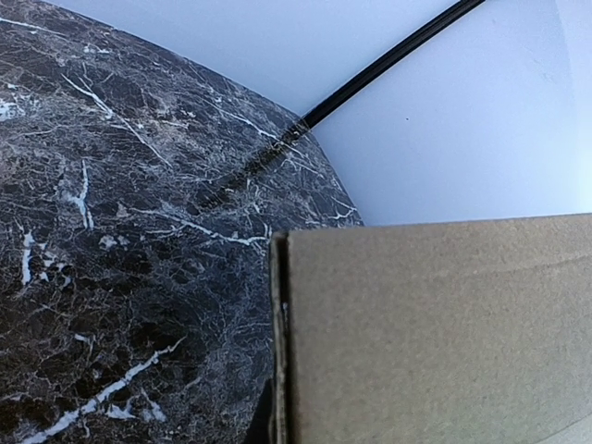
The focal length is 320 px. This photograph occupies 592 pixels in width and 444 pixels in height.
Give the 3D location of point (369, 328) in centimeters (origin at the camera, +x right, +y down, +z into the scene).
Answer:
(1.4, 1.8, 5.2)

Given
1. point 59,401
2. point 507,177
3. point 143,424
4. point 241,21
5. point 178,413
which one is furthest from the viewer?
point 507,177

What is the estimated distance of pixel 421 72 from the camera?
735 millimetres

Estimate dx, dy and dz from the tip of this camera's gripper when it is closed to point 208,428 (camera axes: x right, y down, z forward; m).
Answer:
(-0.063, 0.102, 0.109)

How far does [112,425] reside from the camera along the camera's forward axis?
15.3 cm

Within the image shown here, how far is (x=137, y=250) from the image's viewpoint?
24.4cm

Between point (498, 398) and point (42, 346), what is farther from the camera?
point (42, 346)

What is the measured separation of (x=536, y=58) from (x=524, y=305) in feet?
2.876

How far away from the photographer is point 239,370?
0.258 m

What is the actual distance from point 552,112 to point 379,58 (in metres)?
0.482

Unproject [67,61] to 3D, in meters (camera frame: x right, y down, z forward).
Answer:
(-0.255, -0.188, 0.272)

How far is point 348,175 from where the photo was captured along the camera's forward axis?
852 millimetres

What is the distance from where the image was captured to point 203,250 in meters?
0.305

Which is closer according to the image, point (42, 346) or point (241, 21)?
point (42, 346)

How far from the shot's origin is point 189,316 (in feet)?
0.821

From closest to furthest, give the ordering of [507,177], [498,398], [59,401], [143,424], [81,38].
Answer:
[498,398], [59,401], [143,424], [81,38], [507,177]

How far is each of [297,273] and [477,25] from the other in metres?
0.945

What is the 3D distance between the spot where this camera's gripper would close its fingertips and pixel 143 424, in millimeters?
149

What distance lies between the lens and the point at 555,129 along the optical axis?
0.540 metres

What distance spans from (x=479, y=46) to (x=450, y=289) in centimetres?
89.0

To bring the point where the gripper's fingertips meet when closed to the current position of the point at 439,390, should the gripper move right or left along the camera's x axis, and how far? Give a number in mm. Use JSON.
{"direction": "right", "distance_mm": 24}

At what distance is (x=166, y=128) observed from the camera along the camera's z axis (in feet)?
1.179

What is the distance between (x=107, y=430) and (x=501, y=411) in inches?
8.25

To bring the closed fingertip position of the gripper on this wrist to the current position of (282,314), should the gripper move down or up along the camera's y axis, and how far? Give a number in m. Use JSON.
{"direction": "up", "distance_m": 0.038}

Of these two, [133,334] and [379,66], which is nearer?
[133,334]

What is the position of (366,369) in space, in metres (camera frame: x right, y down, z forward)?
(0.013, 0.024, 0.047)

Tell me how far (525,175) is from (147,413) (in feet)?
2.643
